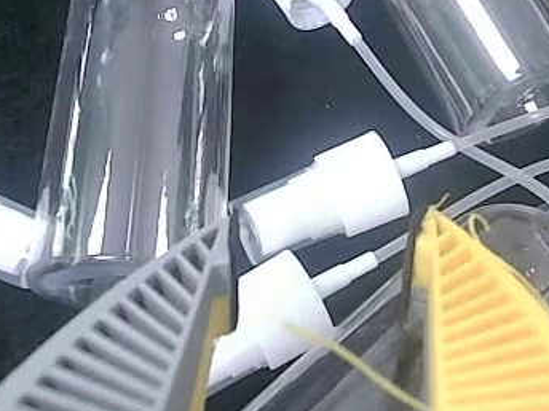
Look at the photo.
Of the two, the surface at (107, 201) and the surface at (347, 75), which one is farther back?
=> surface at (347, 75)
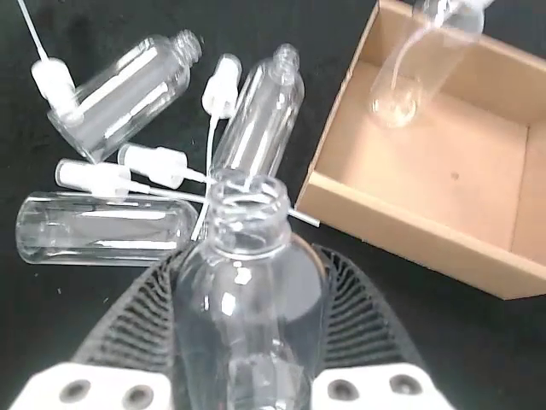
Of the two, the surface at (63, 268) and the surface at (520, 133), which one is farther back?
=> surface at (520, 133)
